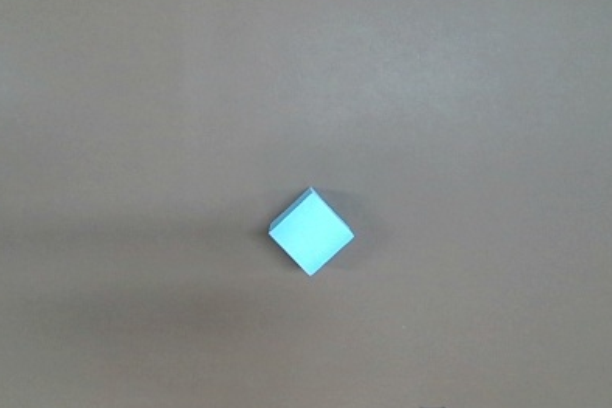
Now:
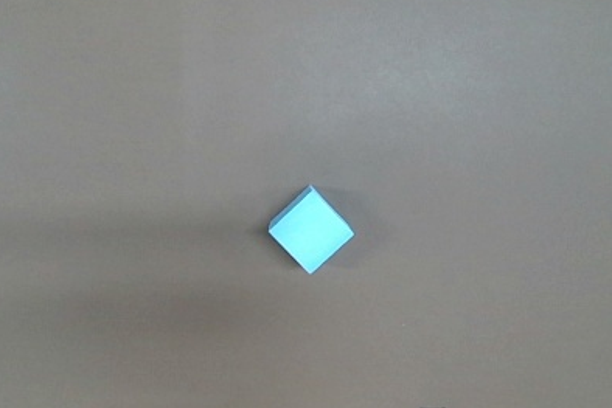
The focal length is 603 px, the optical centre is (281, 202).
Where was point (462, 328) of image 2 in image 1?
[461, 329]
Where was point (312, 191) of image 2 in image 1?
[313, 193]
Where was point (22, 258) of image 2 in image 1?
[23, 259]
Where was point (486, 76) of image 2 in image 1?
[486, 78]
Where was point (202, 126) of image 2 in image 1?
[203, 128]
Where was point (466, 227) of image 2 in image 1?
[466, 228]
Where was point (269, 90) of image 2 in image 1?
[269, 92]
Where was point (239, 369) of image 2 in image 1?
[240, 371]
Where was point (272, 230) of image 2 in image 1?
[272, 232]
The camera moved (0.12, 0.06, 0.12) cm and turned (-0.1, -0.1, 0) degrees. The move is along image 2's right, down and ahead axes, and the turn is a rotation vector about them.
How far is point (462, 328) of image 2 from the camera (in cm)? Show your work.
Match in image 1: (461, 329)
Lens distortion: small
With the camera's turn undone = (461, 329) rotated by (0.1, 0.1, 0) degrees = (462, 328)
Parallax in x = 462 - 462 = 0 px, too small to triangulate
Depth ≈ 65.7 cm
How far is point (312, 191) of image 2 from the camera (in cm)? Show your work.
Match in image 1: (313, 193)
Lens distortion: small
With the camera's turn undone = (313, 193) rotated by (0.1, 0.1, 0) degrees = (314, 192)
Parallax in x = 314 - 312 = 2 px, too small to triangulate
Depth ≈ 58.9 cm
